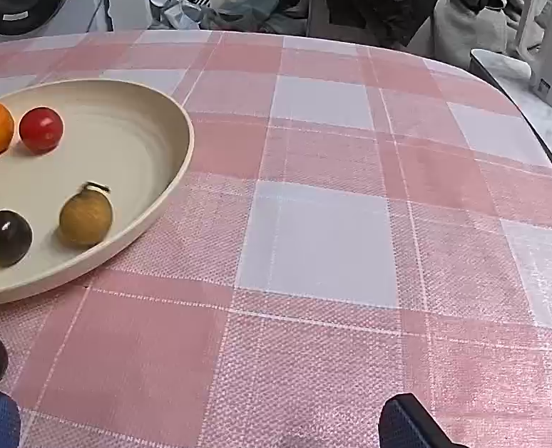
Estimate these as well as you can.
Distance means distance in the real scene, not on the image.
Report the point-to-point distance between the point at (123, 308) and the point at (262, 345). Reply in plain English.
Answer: 62 mm
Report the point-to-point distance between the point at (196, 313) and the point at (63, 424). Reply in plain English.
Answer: 72 mm
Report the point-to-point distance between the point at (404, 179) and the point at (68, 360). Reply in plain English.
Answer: 210 mm
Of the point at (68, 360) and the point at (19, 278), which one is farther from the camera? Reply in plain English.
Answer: The point at (19, 278), by depth.
